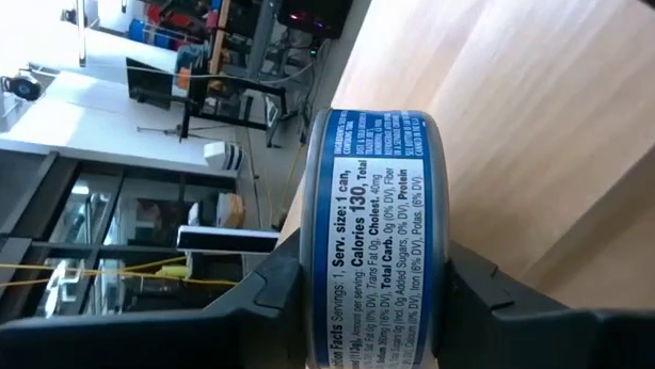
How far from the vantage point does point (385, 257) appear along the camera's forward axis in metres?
0.076

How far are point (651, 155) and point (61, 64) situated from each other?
5257 mm

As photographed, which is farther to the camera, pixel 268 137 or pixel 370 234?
pixel 268 137

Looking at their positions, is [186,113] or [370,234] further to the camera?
[186,113]

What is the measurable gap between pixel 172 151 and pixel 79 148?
92.4 cm

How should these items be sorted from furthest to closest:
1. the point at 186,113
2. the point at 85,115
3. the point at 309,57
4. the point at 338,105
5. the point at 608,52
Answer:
the point at 85,115 → the point at 186,113 → the point at 309,57 → the point at 338,105 → the point at 608,52

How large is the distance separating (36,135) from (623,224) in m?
4.861

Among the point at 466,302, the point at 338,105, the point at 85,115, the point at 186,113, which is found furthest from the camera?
the point at 85,115

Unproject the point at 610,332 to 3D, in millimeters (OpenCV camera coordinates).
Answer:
(29, 15, 34)

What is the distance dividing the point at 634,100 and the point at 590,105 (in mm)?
11

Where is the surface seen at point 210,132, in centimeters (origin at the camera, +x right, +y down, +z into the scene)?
(-145.0, -64.4, 431.4)

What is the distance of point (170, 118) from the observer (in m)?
4.313

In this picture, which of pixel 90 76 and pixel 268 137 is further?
pixel 90 76

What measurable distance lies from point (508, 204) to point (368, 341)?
3.02 inches

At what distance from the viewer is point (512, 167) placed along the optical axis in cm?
12.3

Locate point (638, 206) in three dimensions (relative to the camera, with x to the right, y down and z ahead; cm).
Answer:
(11.3, 0.8, 12.1)

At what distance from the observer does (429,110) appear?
0.172 metres

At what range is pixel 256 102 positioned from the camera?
3936mm

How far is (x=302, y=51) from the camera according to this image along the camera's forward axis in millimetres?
2985

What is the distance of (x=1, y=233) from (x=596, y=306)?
14.096ft

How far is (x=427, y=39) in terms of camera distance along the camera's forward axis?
0.182m

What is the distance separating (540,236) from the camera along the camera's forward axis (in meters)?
0.111

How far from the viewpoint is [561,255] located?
0.352 feet
